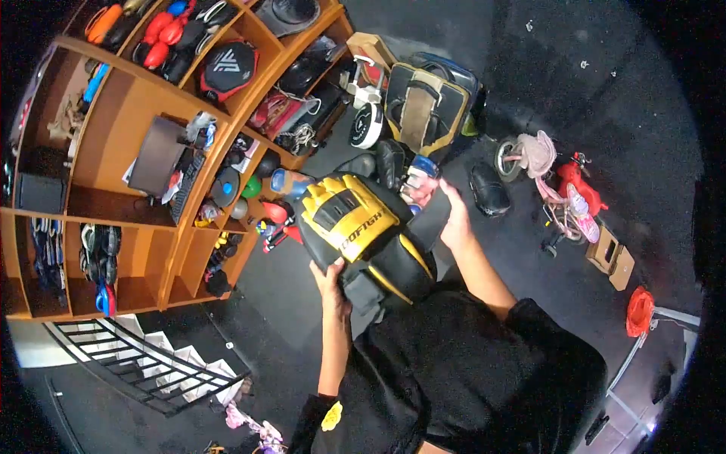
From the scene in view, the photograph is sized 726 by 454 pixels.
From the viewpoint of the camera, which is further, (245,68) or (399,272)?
(245,68)

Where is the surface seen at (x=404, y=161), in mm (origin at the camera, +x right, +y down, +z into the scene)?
(312, -444, 1368)

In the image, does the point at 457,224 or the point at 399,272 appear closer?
the point at 457,224

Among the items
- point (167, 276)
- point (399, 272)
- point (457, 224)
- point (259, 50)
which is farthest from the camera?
point (167, 276)

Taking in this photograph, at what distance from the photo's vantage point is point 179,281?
1353 mm

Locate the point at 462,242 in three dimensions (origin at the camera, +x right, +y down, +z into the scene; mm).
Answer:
(212, 17, 423)

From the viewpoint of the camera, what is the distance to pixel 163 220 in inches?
42.89

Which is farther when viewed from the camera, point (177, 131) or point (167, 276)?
point (167, 276)

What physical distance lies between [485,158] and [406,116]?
2.025 ft

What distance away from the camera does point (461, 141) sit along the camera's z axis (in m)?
1.418

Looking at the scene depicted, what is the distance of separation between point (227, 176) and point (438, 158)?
1.430 meters

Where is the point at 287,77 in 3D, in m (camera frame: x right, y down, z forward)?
(-0.458, -1.071, 1.283)

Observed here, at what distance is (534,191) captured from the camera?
1.083 m

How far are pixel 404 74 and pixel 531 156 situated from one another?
77.7 centimetres

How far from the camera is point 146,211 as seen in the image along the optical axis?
1.102m

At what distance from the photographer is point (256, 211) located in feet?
5.633

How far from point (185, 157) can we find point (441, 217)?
4.477 ft

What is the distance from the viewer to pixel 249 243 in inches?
69.83

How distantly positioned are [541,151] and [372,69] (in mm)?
1248

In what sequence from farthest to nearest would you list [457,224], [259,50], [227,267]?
[227,267] → [259,50] → [457,224]

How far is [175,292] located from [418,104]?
2051 millimetres

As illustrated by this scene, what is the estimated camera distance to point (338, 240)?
458 mm

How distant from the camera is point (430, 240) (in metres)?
0.470
